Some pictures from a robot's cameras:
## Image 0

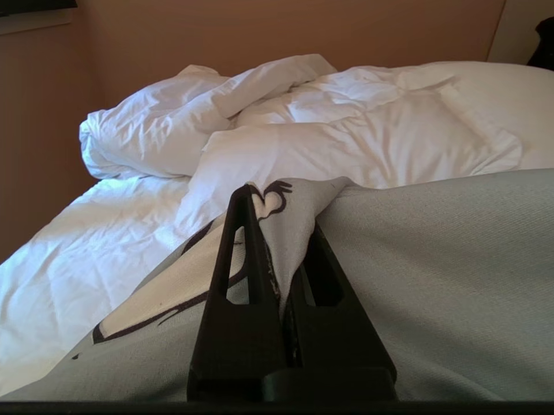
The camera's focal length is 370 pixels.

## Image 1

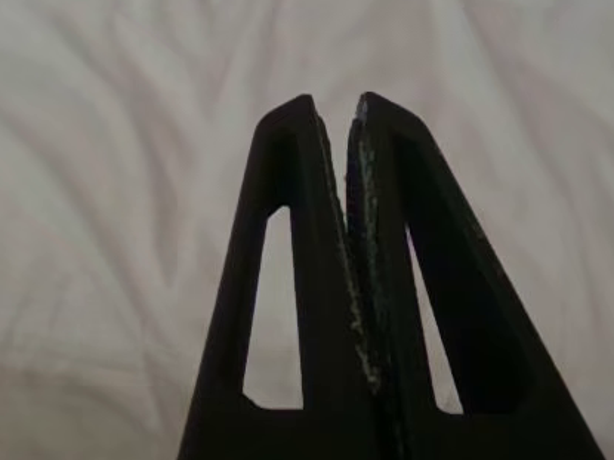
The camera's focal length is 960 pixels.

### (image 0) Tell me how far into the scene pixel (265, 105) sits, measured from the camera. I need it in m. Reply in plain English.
It's about 1.38 m away.

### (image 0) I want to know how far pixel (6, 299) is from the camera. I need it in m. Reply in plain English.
It's 0.76 m away.

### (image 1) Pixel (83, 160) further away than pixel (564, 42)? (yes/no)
No

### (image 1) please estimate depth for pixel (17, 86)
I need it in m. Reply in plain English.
Looks like 0.47 m.

